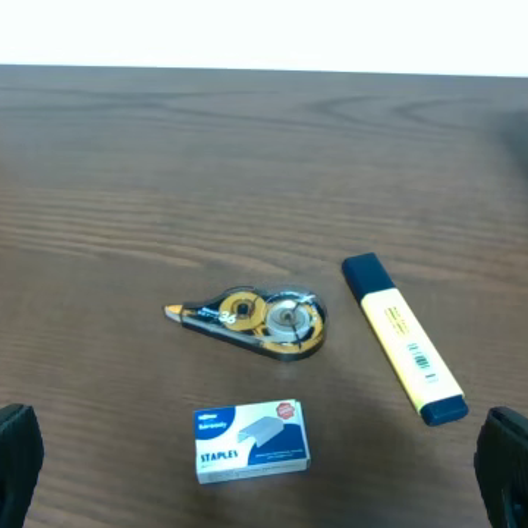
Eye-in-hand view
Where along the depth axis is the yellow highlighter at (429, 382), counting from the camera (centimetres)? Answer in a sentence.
The estimated depth of the yellow highlighter at (429, 382) from the camera is 24.2 cm.
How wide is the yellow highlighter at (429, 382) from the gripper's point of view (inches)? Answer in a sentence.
The real width of the yellow highlighter at (429, 382) is roughly 1.0 in.
